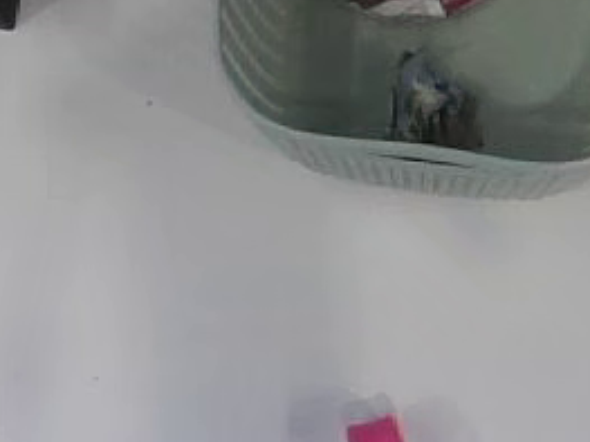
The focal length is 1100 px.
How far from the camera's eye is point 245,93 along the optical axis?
1.273ft

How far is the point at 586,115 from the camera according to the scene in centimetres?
43.9

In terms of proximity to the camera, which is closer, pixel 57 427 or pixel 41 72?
pixel 57 427

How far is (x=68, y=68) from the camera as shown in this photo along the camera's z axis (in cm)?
47.2

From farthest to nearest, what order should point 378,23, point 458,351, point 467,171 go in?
point 378,23 → point 458,351 → point 467,171

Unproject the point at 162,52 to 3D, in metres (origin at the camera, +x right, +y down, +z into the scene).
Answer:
(-0.055, -0.070, 0.469)

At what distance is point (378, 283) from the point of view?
43.5 centimetres

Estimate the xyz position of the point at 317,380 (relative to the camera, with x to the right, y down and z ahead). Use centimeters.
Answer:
(0.9, 6.3, 42.9)

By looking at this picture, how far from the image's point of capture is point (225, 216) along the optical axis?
44.9 centimetres

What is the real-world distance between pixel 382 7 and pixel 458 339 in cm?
13.5

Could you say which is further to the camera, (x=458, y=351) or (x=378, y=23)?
(x=378, y=23)

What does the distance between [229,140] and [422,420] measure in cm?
13.9

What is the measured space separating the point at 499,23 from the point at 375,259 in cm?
11.1

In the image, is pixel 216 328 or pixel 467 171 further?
pixel 216 328

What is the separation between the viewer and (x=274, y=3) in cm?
44.7

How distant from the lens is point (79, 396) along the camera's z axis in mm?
437

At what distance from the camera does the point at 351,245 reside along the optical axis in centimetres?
44.0

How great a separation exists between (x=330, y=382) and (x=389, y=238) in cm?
6.2

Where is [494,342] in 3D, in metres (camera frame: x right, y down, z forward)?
(0.078, 0.047, 0.425)

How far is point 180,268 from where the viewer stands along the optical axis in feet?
1.462

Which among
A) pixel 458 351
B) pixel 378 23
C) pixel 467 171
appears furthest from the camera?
pixel 378 23

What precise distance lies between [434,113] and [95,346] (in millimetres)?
163

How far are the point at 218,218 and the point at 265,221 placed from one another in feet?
0.063
